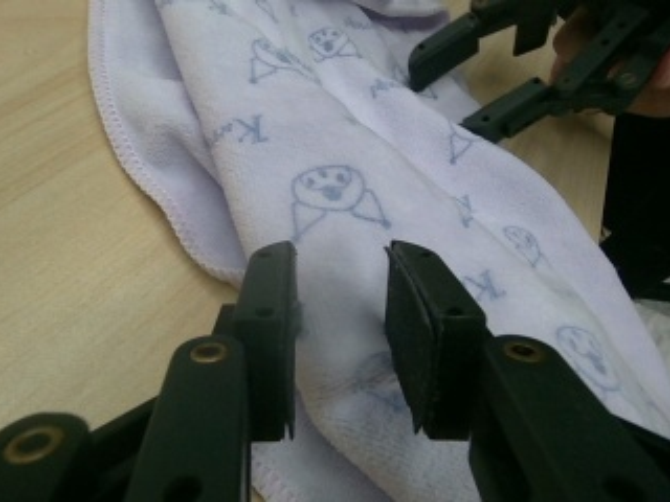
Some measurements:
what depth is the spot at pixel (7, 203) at 4.7 in.
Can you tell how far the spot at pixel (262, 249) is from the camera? 3.9 in.
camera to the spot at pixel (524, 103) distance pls 8.1 in.
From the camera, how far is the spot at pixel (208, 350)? 2.7 in.
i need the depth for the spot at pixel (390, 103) 8.1 in.
